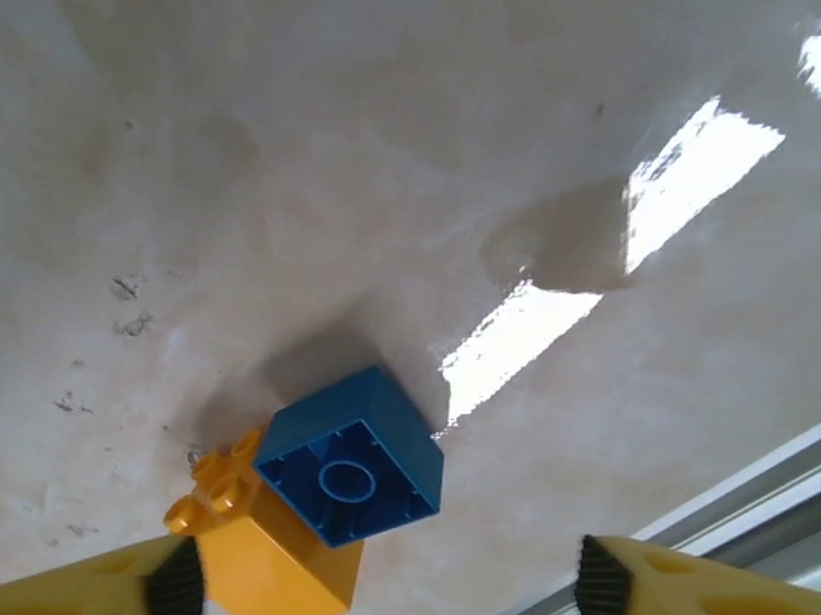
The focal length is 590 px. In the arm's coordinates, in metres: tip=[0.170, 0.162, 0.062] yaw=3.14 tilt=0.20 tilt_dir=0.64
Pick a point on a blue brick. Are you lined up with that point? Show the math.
Blue brick: pixel (348, 461)
Where the gripper would land: (428, 365)
Offset right in the image ≈ -0.014 m
Offset up in the image ≈ -0.012 m
Image right, in the arm's axes = (cos(yaw), sin(yaw)) = (cos(3.14), sin(3.14)) = (-1.000, 0.002)
Image up, in the arm's axes = (-sin(yaw), cos(yaw)) = (-0.002, -1.000)
Move = offset right × image right + offset up × image up = -0.014 × (-1.000, 0.002) + (-0.012) × (-0.002, -1.000) = (0.014, 0.012) m
Target = tip + move = (0.170, 0.162) + (0.014, 0.012) = (0.184, 0.174) m
Length of the move = √(0.014² + 0.012²) = 0.018 m
Lined up (within 0.02 m)? 0.018 < 0.02, so yes
